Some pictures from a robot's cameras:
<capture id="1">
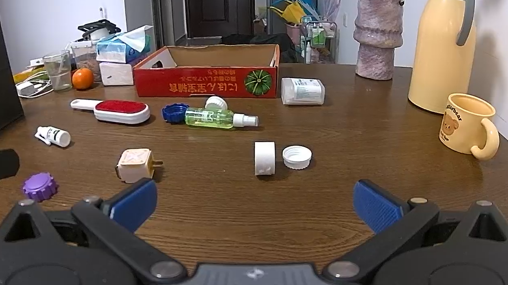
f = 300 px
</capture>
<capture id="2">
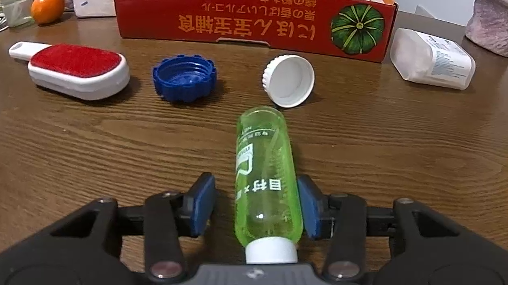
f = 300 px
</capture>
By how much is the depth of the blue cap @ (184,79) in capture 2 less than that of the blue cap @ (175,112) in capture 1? 12.1 inches
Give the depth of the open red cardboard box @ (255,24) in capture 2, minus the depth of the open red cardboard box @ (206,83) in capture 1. -12.9 inches
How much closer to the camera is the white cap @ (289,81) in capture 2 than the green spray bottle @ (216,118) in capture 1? 11.1 inches
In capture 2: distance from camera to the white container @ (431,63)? 10.3 inches
